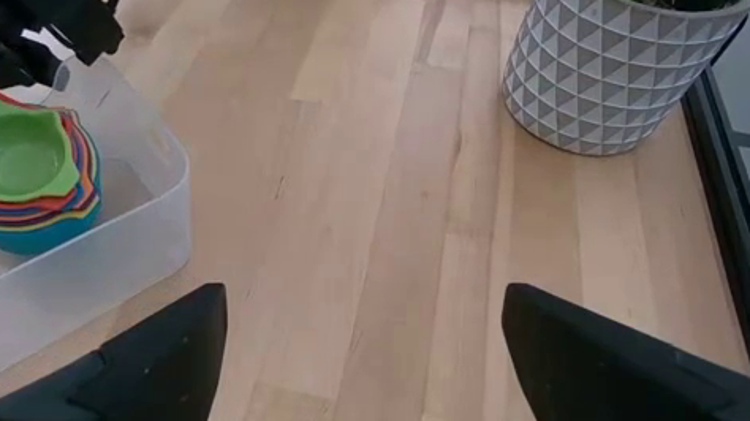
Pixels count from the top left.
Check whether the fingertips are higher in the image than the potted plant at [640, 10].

No.

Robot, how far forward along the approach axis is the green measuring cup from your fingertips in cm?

19.0 cm.

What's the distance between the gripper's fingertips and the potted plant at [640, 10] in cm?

31.8 cm.

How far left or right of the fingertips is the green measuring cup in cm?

Left by 18.8 cm.

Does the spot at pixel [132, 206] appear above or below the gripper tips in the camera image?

Above.

